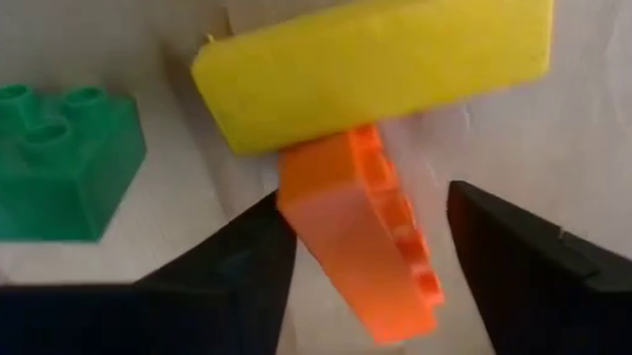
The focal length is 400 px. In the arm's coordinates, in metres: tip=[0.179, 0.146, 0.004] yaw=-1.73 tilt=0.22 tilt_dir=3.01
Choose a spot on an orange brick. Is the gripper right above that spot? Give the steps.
Orange brick: pixel (357, 221)
Going straight down, the gripper lands at: (375, 206)
Gap right in the image ≈ -0.006 m
Gap up in the image ≈ 0.011 m (measured parallel to the ground, though from here the point appears below the landing spot)
Image right, in the arm's axes = (cos(yaw), sin(yaw)) = (cos(-1.73), sin(-1.73)) = (-0.159, -0.987)
Image up, in the arm's axes = (-sin(yaw), cos(yaw)) = (0.987, -0.159)
Move = gap right × image right + gap up × image up = -0.006 × (-0.159, -0.987) + 0.011 × (0.987, -0.159) = (0.012, 0.004) m
Goal = tip + move = (0.179, 0.146) + (0.012, 0.004) = (0.191, 0.150) m
Distance to move = √(0.012² + 0.004²) = 0.013 m
Lined up (within 0.02 m)? 0.013 < 0.02, so yes
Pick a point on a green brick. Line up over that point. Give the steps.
Green brick: pixel (29, 162)
Going straight down, the gripper lands at: (375, 206)
Gap right in the image ≈ -0.073 m
Gap up in the image ≈ 0.027 m
Image right, in the arm's axes = (cos(yaw), sin(yaw)) = (cos(-1.73), sin(-1.73)) = (-0.159, -0.987)
Image up, in the arm's axes = (-sin(yaw), cos(yaw)) = (0.987, -0.159)
Move = gap right × image right + gap up × image up = -0.073 × (-0.159, -0.987) + 0.027 × (0.987, -0.159) = (0.038, 0.068) m
Goal = tip + move = (0.179, 0.146) + (0.038, 0.068) = (0.217, 0.214) m
Distance to move = √(0.038² + 0.068²) = 0.078 m
Lined up already (within 0.02 m)? 0.078 ≥ 0.02, so no
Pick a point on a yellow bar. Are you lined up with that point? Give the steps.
Yellow bar: pixel (370, 50)
Going straight down, the gripper lands at: (375, 206)
Gap right in the image ≈ -0.003 m
Gap up in the image ≈ 0.045 m
Image right, in the arm's axes = (cos(yaw), sin(yaw)) = (cos(-1.73), sin(-1.73)) = (-0.159, -0.987)
Image up, in the arm's axes = (-sin(yaw), cos(yaw)) = (0.987, -0.159)
Move = gap right × image right + gap up × image up = -0.003 × (-0.159, -0.987) + 0.045 × (0.987, -0.159) = (0.045, -0.004) m
Goal = tip + move = (0.179, 0.146) + (0.045, -0.004) = (0.224, 0.142) m
Distance to move = √(0.045² + (-0.004)²) = 0.045 m
Lined up (within 0.02 m)? 0.045 ≥ 0.02, so no
